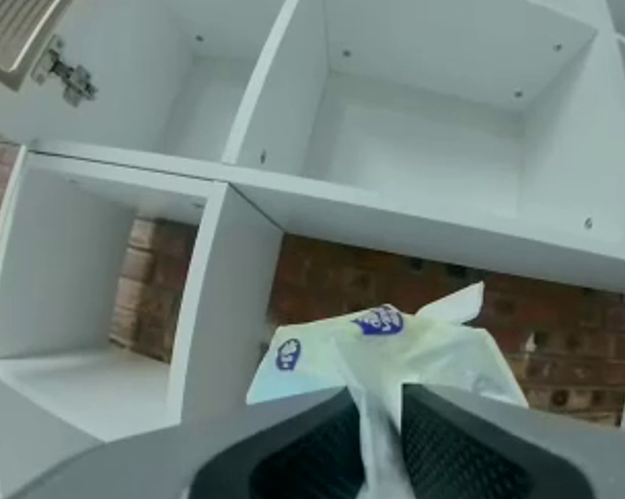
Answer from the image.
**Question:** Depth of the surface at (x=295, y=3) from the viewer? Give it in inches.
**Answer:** 11.5 inches

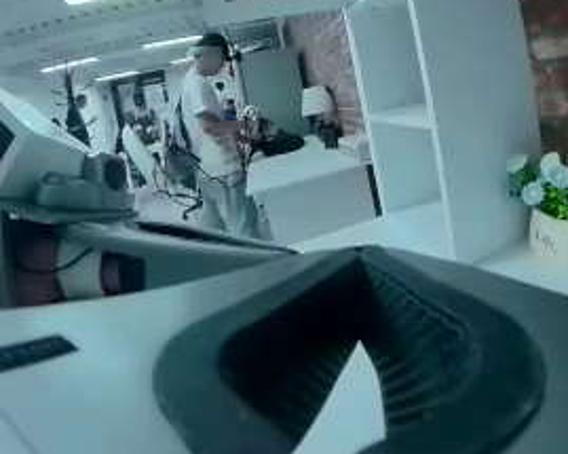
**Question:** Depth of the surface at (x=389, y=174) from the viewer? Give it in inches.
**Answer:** 27.7 inches

